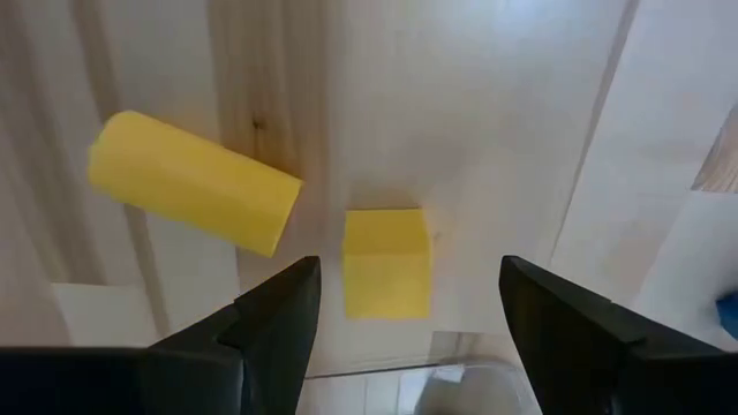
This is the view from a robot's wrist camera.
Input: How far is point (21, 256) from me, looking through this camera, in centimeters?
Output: 16.4 centimetres
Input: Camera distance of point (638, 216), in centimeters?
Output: 14.6 centimetres
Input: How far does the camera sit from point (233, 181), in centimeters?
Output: 11.9 centimetres
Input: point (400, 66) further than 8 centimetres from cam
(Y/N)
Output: Y
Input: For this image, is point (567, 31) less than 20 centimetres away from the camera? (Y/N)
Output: Y
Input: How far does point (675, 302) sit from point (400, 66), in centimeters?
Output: 16.0 centimetres
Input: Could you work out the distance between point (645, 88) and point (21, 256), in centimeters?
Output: 25.7 centimetres
